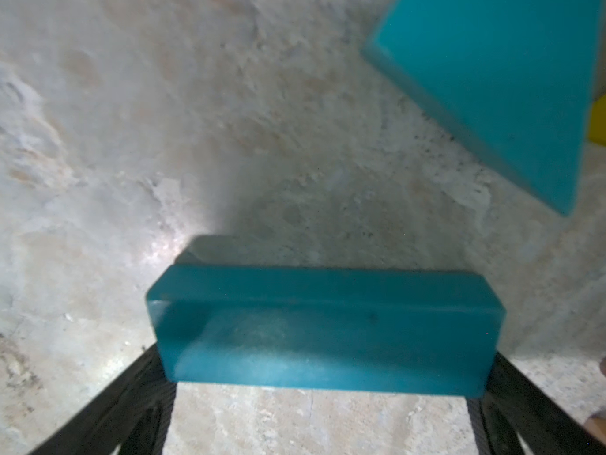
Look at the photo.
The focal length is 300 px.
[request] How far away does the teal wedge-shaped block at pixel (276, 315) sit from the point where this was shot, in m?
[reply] roughly 0.077 m
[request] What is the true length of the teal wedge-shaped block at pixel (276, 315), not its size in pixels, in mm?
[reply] roughly 89 mm
